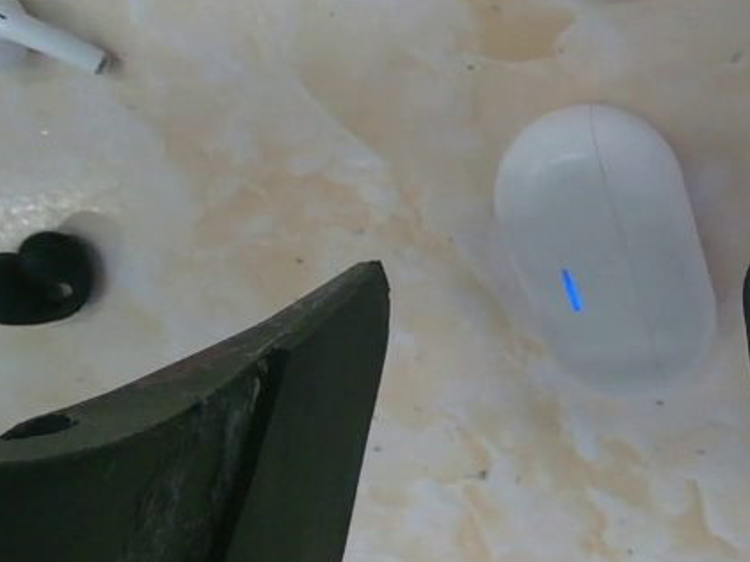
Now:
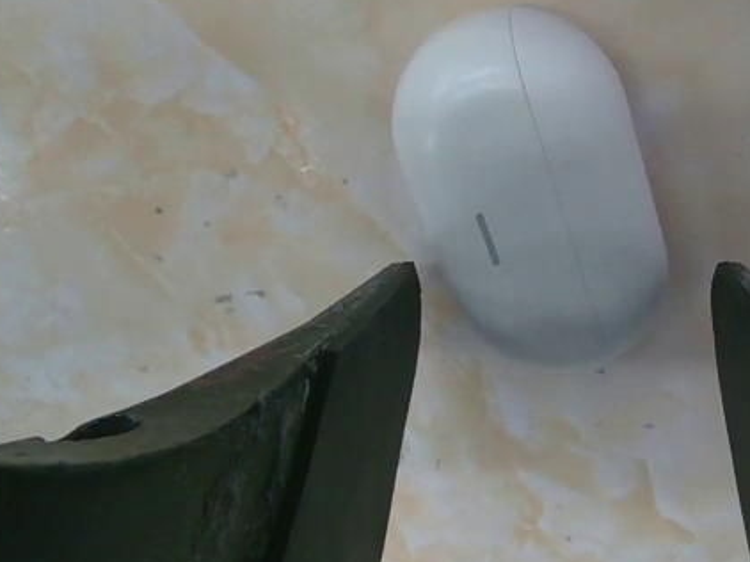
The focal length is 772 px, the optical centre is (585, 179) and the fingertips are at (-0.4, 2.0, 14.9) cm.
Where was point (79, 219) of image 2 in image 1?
[236, 267]
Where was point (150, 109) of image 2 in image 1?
[299, 180]
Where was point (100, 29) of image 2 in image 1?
[265, 117]
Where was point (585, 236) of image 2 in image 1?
[648, 287]
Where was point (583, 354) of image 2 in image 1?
[645, 387]
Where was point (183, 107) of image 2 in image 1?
[325, 179]
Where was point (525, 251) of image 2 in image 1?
[598, 299]
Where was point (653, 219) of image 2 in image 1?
[704, 273]
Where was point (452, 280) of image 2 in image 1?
[538, 322]
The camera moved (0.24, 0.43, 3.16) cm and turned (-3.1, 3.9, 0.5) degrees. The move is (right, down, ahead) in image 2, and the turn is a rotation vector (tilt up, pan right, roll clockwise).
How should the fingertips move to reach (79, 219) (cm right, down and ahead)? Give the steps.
Match in image 1: (236, 267)
Lens distortion: small
Without the rotation = (236, 267) rotated by (3.1, -3.9, -0.5) degrees = (173, 231)
Disparity in x = 173 - 79 = 94 px
Pixels from centre = 173 - 585 = -412 px
Depth = (focal length × move right - pixels from centre × move ahead) / disparity = (772 × 0.24 - (-412) × 3.16) / 94 = (185.28 - (-1301.92)) / 94 = 1487.2 / 94 = 15.8 cm
Right of the camera = (x - centre x) × depth / focal length = (79 - 585) × 15.8 / 772 = -10.4 cm
Down from the camera = (y - centre y) × depth / focal length = (219 - 179) × 15.8 / 772 = 0.8 cm
Offset = (right, down, depth) - fingertips = (-10.4, 0.8, 15.8) - (-0.4, 2.0, 14.9) = (-10.0, -1.2, 0.9) cm
If I closed now, would that point be between the fingertips? no
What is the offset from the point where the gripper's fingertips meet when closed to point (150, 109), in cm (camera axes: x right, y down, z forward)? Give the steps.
Match in image 1: (299, 180)
Lens distortion: small
Without the rotation = (299, 180) rotated by (3.1, -3.9, -0.5) degrees = (237, 140)
Disparity in x = 237 - 150 = 87 px
Pixels from centre = 237 - 585 = -348 px
Depth = (focal length × move right - pixels from centre × move ahead) / disparity = (772 × 0.24 - (-348) × 3.16) / 87 = (185.28 - (-1099.68)) / 87 = 1284.96 / 87 = 14.8 cm
Right of the camera = (x - centre x) × depth / focal length = (150 - 585) × 14.8 / 772 = -8.3 cm
Down from the camera = (y - centre y) × depth / focal length = (109 - 179) × 14.8 / 772 = -1.3 cm
Offset = (right, down, depth) - fingertips = (-8.3, -1.3, 14.8) - (-0.4, 2.0, 14.9) = (-7.9, -3.3, -0.1) cm
If I closed now, would that point be between the fingertips? no
